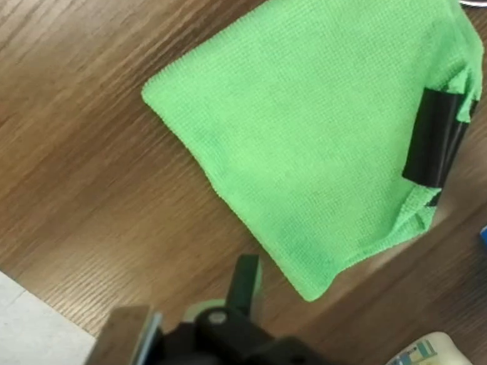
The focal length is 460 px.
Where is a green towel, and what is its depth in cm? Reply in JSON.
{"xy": [286, 102], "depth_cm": 24.3}
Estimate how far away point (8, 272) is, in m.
0.27
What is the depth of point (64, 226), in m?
0.26
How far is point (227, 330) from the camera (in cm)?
10.9
